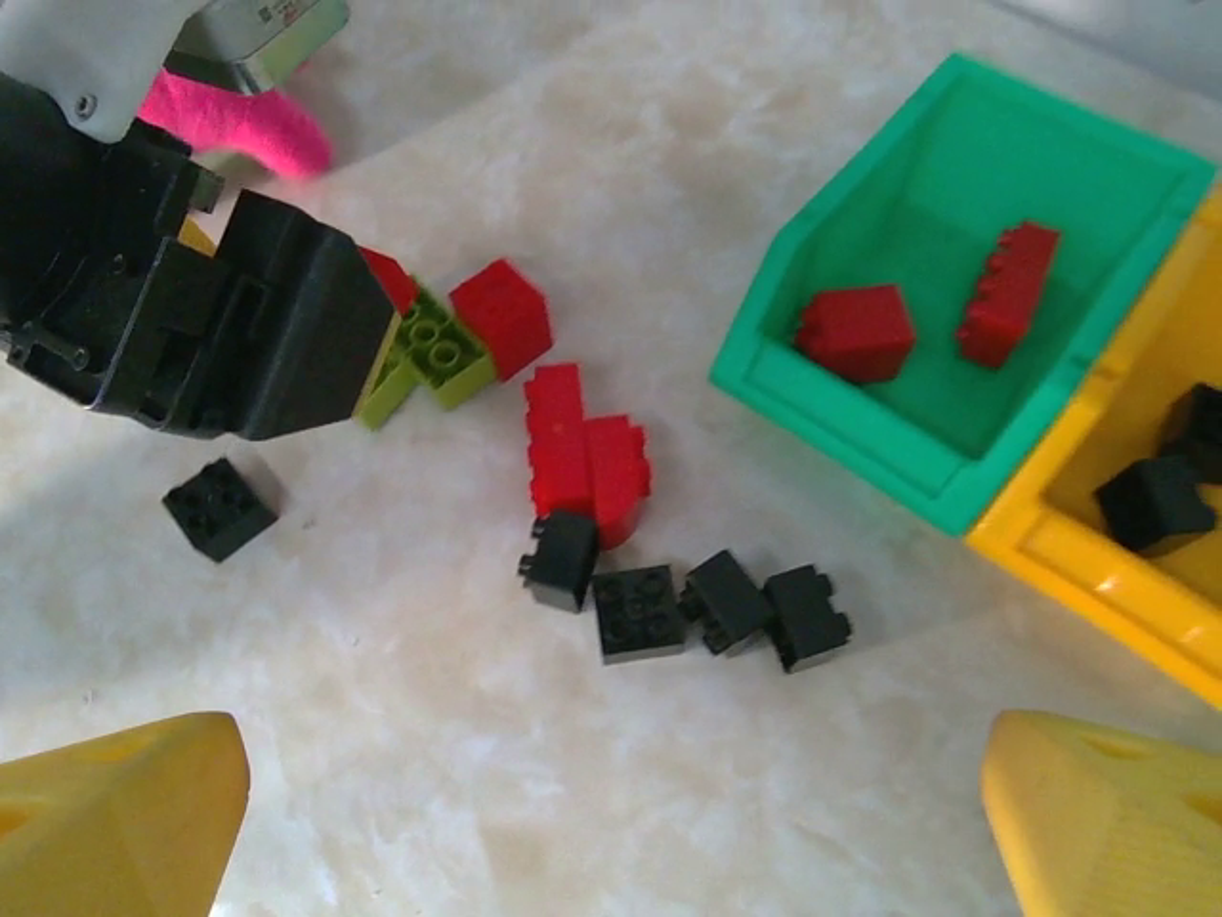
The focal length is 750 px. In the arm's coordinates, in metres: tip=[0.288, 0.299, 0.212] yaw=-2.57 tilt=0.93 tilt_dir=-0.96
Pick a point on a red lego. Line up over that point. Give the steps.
Red lego: pixel (999, 316)
Where the gripper would land: (639, 818)
Gap right in the picture ~ 0.162 m
Gap up in the picture ~ 0.196 m
Picture right, in the arm's axes = (cos(yaw), sin(yaw)) = (cos(-2.57), sin(-2.57)) = (-0.841, -0.541)
Picture up, in the arm's axes = (-sin(yaw), cos(yaw)) = (0.541, -0.841)
Move = gap right * picture right + gap up * picture up = 0.162 * (-0.841, -0.541) + 0.196 * (0.541, -0.841) = (-0.030, -0.252) m
Goal = tip + move = (0.288, 0.299) + (-0.030, -0.252) = (0.258, 0.047) m
Length of the move = sqrt((-0.030)**2 + (-0.252)**2) = 0.254 m
Lined up to begin with (within 0.02 m)? 0.254 >= 0.02, so no
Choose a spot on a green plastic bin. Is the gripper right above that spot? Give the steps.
Green plastic bin: pixel (982, 153)
Where the gripper would land: (639, 818)
Gap right in the picture ~ 0.167 m
Gap up in the picture ~ 0.278 m
Picture right, in the arm's axes = (cos(yaw), sin(yaw)) = (cos(-2.57), sin(-2.57)) = (-0.841, -0.541)
Picture up, in the arm's axes = (-sin(yaw), cos(yaw)) = (0.541, -0.841)
Move = gap right * picture right + gap up * picture up = 0.167 * (-0.841, -0.541) + 0.278 * (0.541, -0.841) = (0.010, -0.324) m
Goal = tip + move = (0.288, 0.299) + (0.010, -0.324) = (0.298, -0.025) m
Length of the move = sqrt(0.010**2 + (-0.324)**2) = 0.324 m
Lined up (within 0.02 m)? 0.324 >= 0.02, so no
